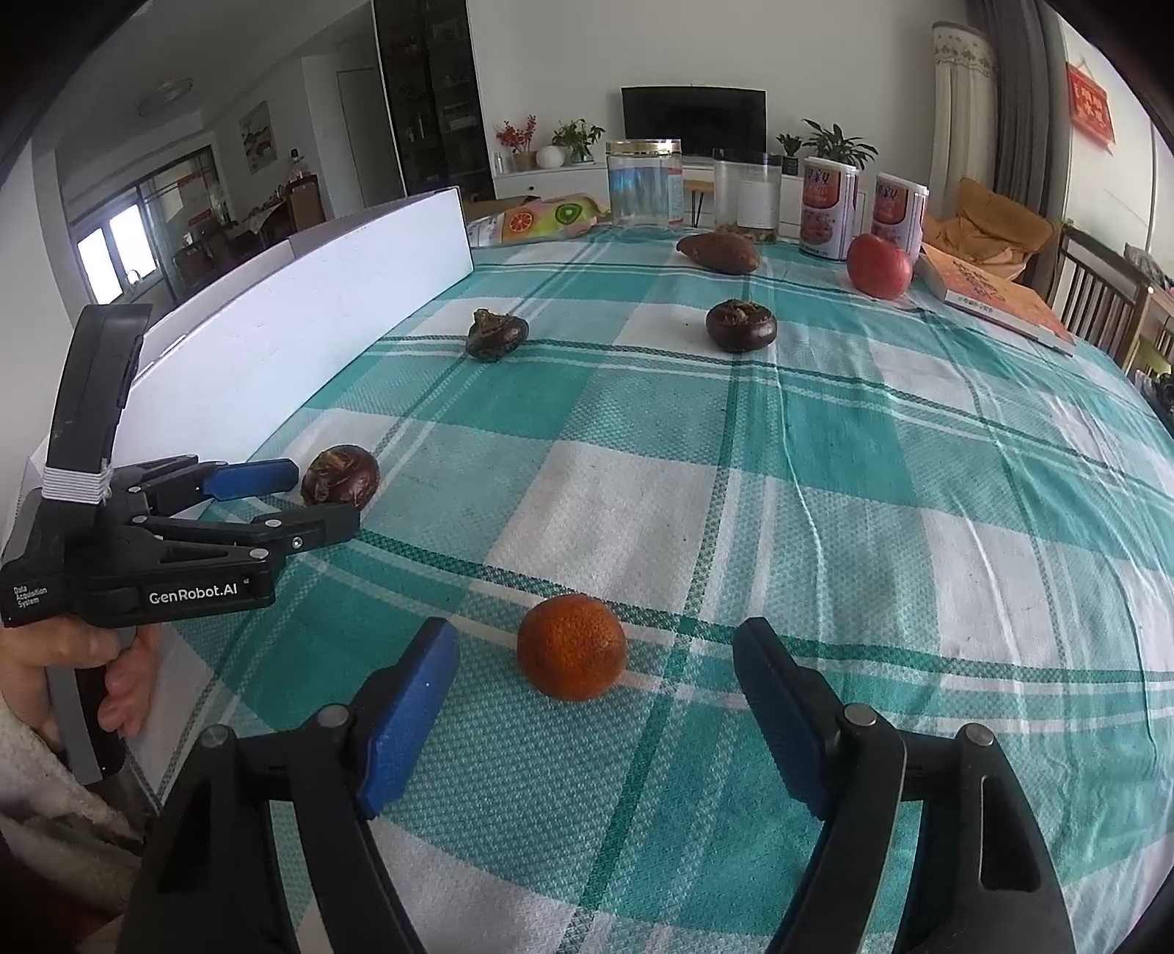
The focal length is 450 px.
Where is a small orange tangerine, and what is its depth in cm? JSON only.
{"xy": [573, 646], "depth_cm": 11.8}
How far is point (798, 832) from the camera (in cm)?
9.3
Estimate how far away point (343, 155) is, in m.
2.720
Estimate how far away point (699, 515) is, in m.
0.175
